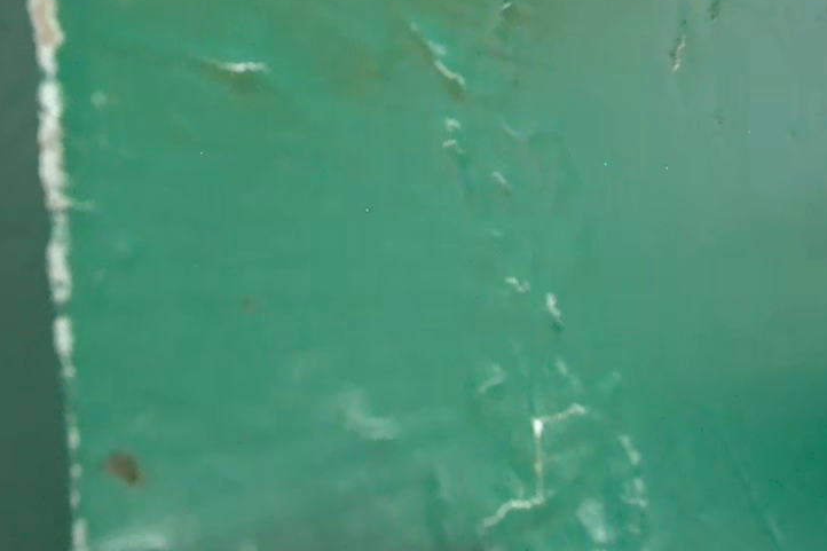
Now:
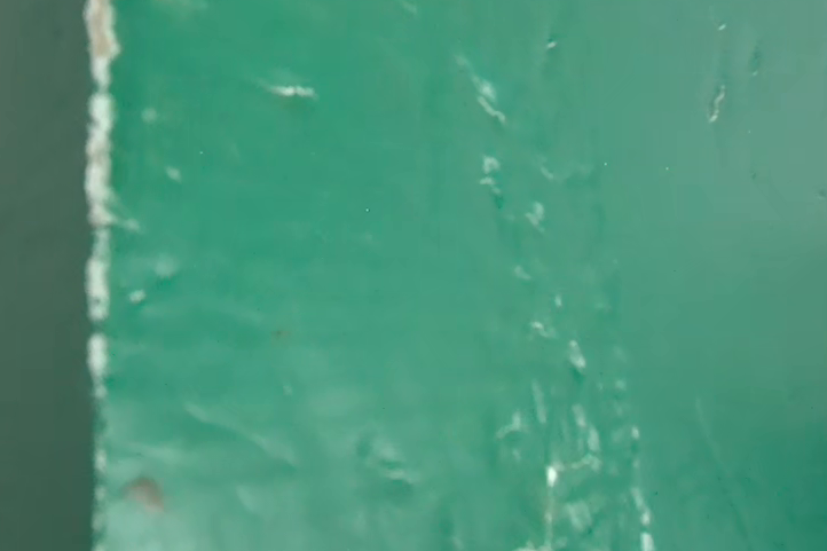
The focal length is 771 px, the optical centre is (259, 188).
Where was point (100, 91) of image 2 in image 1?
moved
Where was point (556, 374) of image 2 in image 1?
moved
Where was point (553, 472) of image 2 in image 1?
moved
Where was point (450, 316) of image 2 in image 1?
moved
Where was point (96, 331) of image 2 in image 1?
moved
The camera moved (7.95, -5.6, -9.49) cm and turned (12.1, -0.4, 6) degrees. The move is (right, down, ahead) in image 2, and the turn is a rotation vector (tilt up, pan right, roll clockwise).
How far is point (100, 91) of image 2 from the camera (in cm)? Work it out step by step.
Same point in image 1: it moved, so can't triangulate
Depth by eye ≈ 7.6 cm
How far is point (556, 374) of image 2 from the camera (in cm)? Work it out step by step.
Same point in image 1: it moved, so can't triangulate
Depth by eye ≈ 11.7 cm
